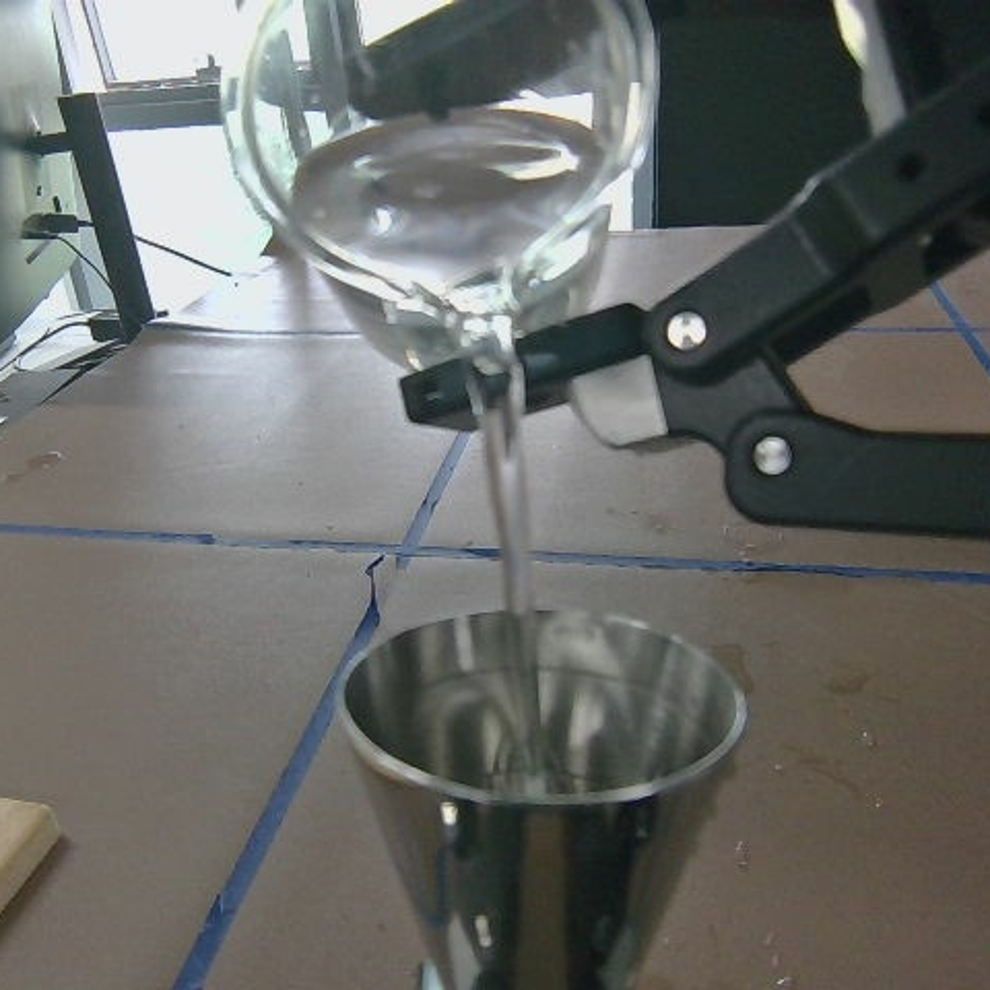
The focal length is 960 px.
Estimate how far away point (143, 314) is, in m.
1.115
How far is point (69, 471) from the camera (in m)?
0.733
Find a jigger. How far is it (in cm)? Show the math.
Pixel: (539, 875)
Edges: (372, 800), (710, 800)
Size in the image = 710 - 372 = 338 px
Actual size ≈ 5.4 cm
Depth = focal length * actual size / size in the image = 960 * 5.4 / 338 = 15.3 cm
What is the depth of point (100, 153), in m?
1.032
